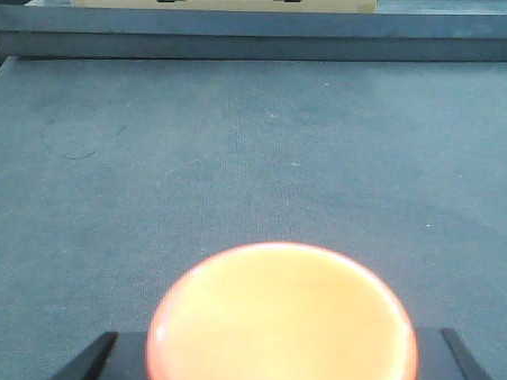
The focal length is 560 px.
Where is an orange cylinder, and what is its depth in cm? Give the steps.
Pixel: (283, 350)
Edges: (148, 372), (415, 372)
Size in pixels = 415 - 148 = 267 px
Physical size ≈ 4.4 cm
Distance = focal length · physical size / size in pixels = 560 · 4.4 / 267 = 9.2 cm
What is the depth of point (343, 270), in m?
0.109
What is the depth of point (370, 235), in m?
0.575
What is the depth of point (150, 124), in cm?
72.8
